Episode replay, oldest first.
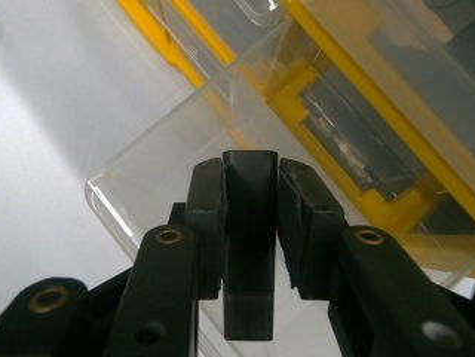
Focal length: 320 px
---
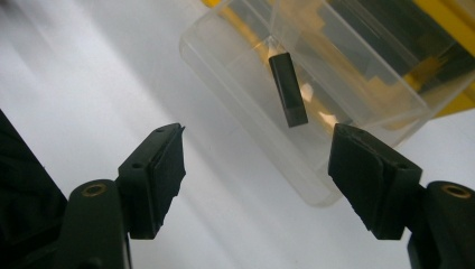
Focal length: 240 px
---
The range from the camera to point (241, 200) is 307 millimeters.
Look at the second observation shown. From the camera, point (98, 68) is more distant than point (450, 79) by 189 millimeters.
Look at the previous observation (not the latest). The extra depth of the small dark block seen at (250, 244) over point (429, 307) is 50 millimeters.
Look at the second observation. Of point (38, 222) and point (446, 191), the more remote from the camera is point (38, 222).
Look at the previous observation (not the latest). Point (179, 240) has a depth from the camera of 71 millimeters.
